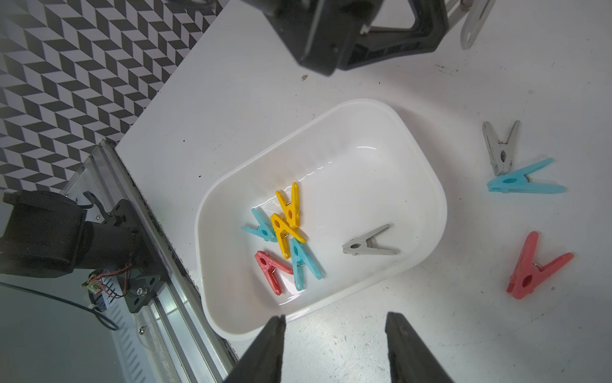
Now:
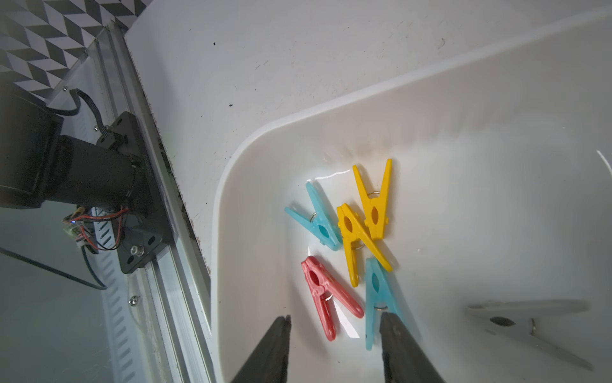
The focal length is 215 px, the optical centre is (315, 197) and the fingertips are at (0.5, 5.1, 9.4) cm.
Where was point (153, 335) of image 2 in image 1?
[160, 349]
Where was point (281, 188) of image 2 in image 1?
[237, 216]
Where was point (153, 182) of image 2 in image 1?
[149, 241]
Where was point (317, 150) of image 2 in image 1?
[255, 187]
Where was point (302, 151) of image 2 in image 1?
[246, 190]
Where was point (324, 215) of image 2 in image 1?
[264, 224]
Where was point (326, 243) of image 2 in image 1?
[267, 239]
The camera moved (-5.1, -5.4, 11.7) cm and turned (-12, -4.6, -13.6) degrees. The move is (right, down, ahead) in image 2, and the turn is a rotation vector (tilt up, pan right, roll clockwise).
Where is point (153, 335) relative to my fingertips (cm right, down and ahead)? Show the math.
In image 1: (160, 349)
Lens distortion: small
Corrected for the turn = (160, 349) rotated by (12, 4.6, 13.6) degrees = (176, 253)
Disparity in y = 253 − 335 = -82 px
Pixels from centre = 253 − 197 = 56 px
Depth = (focal length × move down − pixels from centre × move ahead) / disparity = (215 × (-5.4) − 56 × 11.7) / (-82) = (-1161 − 655.2) / (-82) = -1816.2 / (-82) = 22.1 cm
Right of the camera ≈ -16.8 cm
Down from the camera ≈ 13.2 cm
Offset = (right, down, depth) − fingertips = (-16.8, 13.2, 22.1) − (0.5, 5.1, 9.4) = (-17.3, 8.1, 12.7) cm
Between the fingers? no
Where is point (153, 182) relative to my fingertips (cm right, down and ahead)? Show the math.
In image 1: (149, 241)
Lens distortion: small, but non-square pixels can throw off triangulation
Estimated depth ≈ 25.1 cm
Right of the camera = (x − centre x) × depth / focal length = (153 − 315) × 25.1 / 215 = -18.9 cm
Down from the camera = (y − centre y) × depth / focal length = (182 − 197) × 25.1 / 215 = -1.8 cm
Offset = (right, down, depth) − fingertips = (-18.9, -1.8, 25.1) − (0.5, 5.1, 9.4) = (-19.4, -6.9, 15.7) cm
Between the fingers? no
